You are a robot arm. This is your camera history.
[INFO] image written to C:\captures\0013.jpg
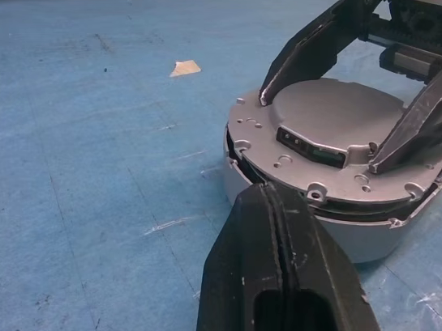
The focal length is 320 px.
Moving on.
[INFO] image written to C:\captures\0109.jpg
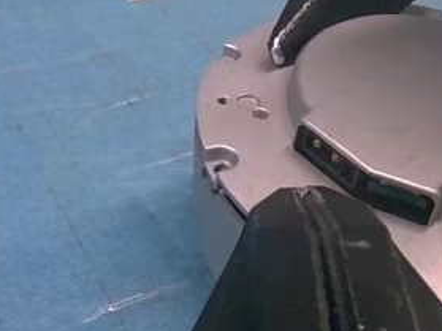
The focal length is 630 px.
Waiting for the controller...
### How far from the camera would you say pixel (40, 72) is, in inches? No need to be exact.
Close to 9 inches.

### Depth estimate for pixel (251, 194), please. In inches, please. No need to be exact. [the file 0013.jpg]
Close to 3 inches.

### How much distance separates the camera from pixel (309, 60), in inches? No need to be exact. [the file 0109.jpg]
Close to 5 inches.

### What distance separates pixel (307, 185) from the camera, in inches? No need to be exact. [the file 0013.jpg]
About 4 inches.

